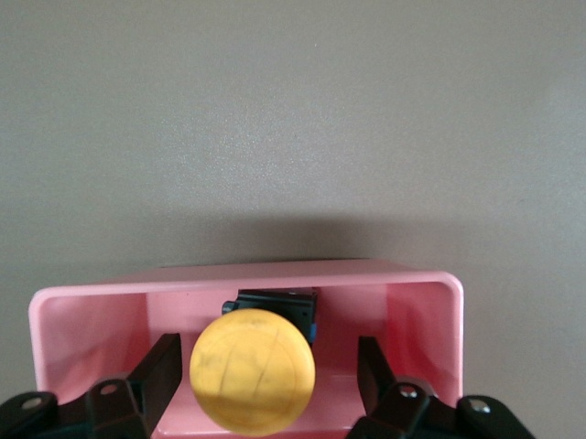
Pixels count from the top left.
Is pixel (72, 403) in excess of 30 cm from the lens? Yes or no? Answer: no
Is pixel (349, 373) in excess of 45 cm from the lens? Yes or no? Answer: no
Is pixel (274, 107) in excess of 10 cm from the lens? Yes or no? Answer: yes
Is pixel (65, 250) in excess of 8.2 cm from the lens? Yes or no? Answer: yes
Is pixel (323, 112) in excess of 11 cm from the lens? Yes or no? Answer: yes
